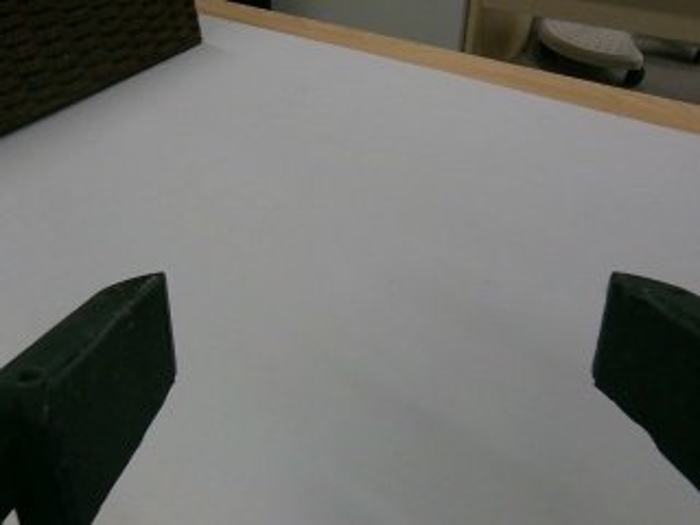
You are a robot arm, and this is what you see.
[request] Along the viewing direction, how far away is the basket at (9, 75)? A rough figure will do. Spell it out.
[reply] thirty-seven centimetres
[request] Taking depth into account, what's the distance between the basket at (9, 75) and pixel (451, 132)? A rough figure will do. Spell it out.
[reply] thirty-six centimetres
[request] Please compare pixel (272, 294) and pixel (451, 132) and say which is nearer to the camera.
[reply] pixel (272, 294)
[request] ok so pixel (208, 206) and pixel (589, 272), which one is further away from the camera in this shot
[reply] pixel (208, 206)
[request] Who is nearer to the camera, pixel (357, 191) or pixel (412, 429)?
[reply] pixel (412, 429)
